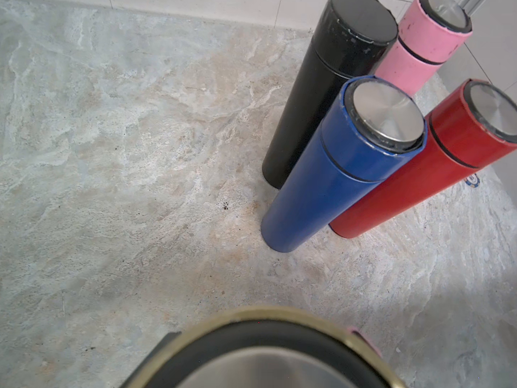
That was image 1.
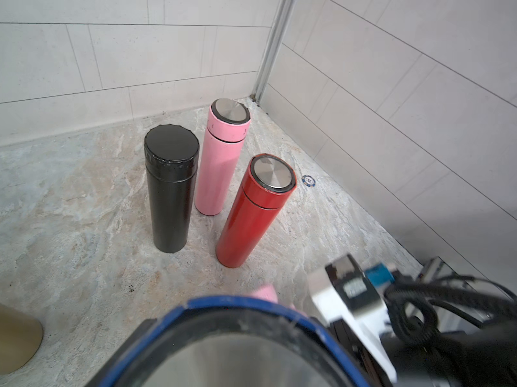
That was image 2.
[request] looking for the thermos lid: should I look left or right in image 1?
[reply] right
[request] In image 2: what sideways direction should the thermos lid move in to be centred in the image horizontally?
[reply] right
